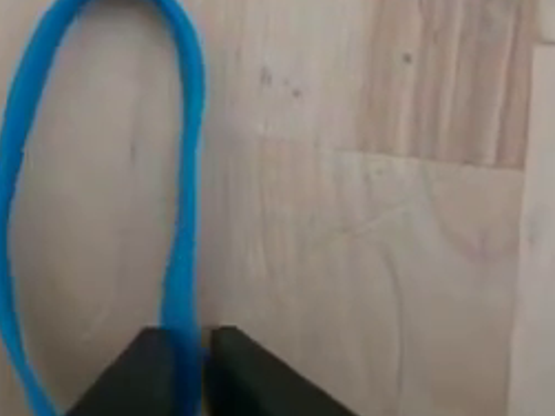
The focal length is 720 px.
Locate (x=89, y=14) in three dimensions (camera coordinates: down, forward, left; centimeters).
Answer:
(-2.5, 9.0, 2.4)

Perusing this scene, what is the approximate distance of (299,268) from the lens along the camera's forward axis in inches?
3.70

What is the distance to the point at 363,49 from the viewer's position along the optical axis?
0.097m

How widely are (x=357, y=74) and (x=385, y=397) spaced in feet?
0.135

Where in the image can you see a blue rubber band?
[96,186]

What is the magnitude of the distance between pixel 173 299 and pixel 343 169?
0.027m

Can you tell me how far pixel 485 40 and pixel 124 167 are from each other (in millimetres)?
49

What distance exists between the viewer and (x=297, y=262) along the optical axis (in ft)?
0.308

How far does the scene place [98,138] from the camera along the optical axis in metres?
0.088

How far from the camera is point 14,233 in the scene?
0.283 feet

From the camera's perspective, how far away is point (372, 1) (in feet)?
0.319

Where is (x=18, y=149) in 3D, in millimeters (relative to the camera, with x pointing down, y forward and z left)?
(-8, 87, 33)

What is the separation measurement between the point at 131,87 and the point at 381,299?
0.042 m

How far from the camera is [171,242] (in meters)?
0.091

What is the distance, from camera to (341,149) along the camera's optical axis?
0.314 ft
